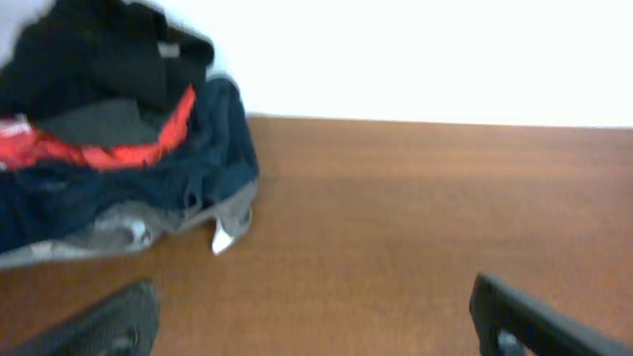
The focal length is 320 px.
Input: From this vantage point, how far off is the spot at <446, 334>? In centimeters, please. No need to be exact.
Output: 29 cm
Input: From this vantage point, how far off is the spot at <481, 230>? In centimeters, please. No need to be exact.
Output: 39 cm
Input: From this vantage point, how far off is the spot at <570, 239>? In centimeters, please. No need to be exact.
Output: 39 cm
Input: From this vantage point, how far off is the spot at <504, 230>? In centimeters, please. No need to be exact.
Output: 39 cm
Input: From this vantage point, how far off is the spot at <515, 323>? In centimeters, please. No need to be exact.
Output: 7 cm
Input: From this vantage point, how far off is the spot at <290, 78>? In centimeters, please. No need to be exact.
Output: 50 cm
